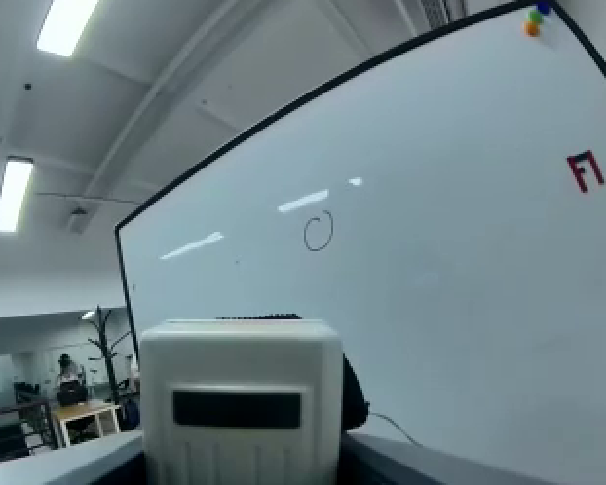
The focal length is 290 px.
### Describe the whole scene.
A large whiteboard with a dark frame fills much of the view, with a small hand-drawn loop, red markings at the right and colourful round pieces at the top corner. A pale plastic block with a dark rectangular panel is in the foreground. In the background on the left are a coat stand, a wooden table and what looks like a person, under a white ceiling with bright lights.

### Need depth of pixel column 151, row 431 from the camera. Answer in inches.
2.4 inches

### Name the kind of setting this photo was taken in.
An indoor room, like an office or workshop

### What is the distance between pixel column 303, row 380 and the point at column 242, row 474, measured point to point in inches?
1.2 inches

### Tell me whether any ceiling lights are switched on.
Yes, they are on.

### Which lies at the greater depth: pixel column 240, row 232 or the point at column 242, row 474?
pixel column 240, row 232

